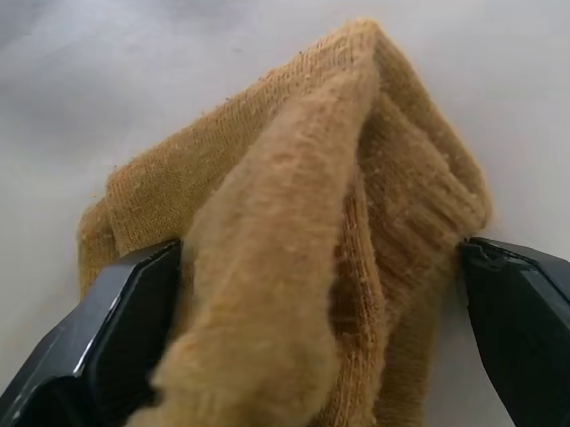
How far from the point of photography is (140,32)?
0.485ft

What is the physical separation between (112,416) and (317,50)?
0.080 metres

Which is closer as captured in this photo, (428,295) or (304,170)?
(304,170)

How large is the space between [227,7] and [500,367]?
5.64 inches

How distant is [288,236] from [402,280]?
0.123 feet

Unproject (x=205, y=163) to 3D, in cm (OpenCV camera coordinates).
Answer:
(-2.0, -1.3, 10.1)

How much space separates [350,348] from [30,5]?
0.183 m

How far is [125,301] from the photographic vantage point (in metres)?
0.067

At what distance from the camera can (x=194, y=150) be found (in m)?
0.101

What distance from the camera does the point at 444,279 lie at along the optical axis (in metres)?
0.089

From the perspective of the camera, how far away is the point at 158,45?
0.473ft

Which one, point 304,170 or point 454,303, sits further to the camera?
point 454,303

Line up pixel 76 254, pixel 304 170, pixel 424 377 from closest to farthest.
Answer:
pixel 304 170
pixel 424 377
pixel 76 254

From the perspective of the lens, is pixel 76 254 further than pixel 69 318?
Yes

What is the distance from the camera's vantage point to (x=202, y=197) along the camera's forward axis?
101mm

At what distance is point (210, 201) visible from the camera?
91 millimetres

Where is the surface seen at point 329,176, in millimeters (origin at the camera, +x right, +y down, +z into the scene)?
(7, -6, 66)

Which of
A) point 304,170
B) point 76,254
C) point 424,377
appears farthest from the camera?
point 76,254

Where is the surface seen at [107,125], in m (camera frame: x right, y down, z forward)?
(-0.058, -0.029, 0.130)

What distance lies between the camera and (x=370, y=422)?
0.076 m

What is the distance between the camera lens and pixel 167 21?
0.488 ft

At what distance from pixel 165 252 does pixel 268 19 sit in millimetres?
98

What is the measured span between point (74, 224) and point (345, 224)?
8.6 cm
